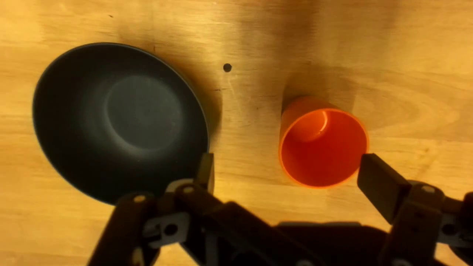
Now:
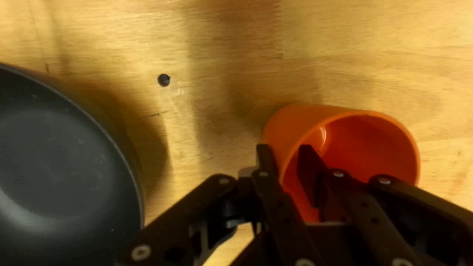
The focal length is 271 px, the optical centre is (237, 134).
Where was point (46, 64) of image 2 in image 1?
[154, 46]
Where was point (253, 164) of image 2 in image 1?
[277, 133]
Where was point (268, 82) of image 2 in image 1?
[297, 79]
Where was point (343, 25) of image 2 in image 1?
[356, 48]
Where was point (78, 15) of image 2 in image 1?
[180, 18]
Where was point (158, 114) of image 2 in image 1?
[219, 90]
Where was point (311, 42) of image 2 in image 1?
[332, 56]
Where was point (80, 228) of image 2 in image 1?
[155, 157]
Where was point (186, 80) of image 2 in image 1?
[242, 70]
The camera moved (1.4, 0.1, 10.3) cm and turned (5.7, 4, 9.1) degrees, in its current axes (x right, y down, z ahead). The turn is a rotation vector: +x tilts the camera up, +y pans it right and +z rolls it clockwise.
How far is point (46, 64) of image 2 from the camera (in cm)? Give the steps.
Same point in image 1: (154, 46)
Lens distortion: small
Without the rotation = (154, 46) rotated by (-5.7, -4, -9.1) degrees = (124, 89)
Disparity in x = 124 − 46 = 78 px
Pixels from centre = 124 − 237 = -113 px
Depth = (focal length × move right − pixels from centre × move ahead) ÷ disparity = (271 × 1.4 − (-113) × 10.3) ÷ 78 = (379.4 − (-1163.9)) ÷ 78 = 1543.3 ÷ 78 = 19.8 cm
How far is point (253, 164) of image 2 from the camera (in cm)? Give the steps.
Same point in image 1: (277, 133)
Lens distortion: small
Without the rotation = (277, 133) rotated by (-5.7, -4, -9.1) degrees = (259, 155)
Disparity in y = 155 − 164 = -9 px, too small to triangulate
Depth ≈ 22.9 cm
